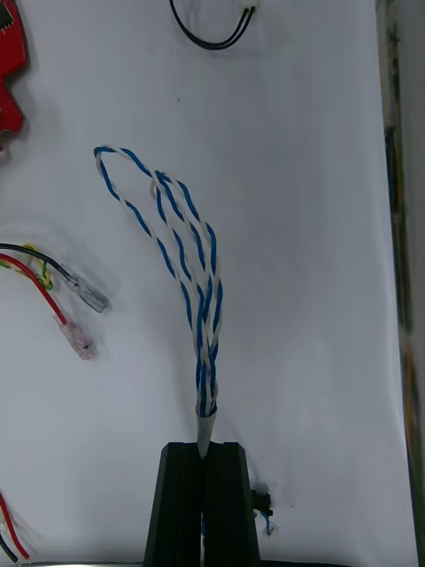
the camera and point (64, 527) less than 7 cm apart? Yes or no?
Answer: No.
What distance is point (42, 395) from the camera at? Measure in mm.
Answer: Approx. 151 mm.
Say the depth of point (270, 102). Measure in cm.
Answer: Approx. 11.0 cm.
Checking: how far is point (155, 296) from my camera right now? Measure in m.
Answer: Approx. 0.132 m.
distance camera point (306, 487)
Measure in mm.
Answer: Approx. 147 mm.
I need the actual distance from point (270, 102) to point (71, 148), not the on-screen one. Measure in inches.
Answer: Approx. 2.7 in.
